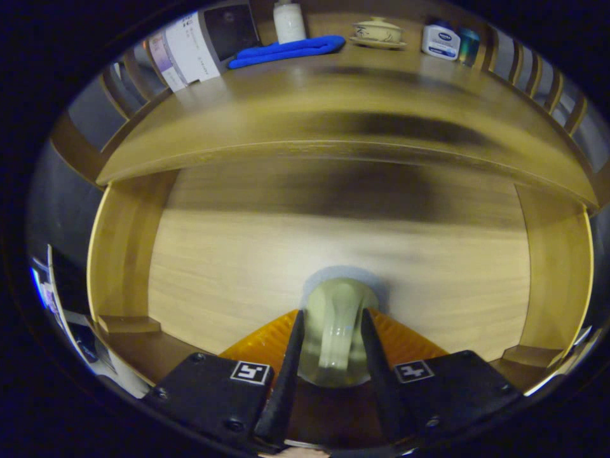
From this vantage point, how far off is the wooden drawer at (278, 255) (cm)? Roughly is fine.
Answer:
20 cm
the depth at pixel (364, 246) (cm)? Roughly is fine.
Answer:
19 cm
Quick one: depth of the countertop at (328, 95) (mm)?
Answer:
105 mm
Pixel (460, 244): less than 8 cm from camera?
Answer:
no
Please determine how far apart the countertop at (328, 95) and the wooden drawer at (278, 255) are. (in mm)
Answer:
164 mm
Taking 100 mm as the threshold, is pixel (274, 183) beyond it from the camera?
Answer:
yes
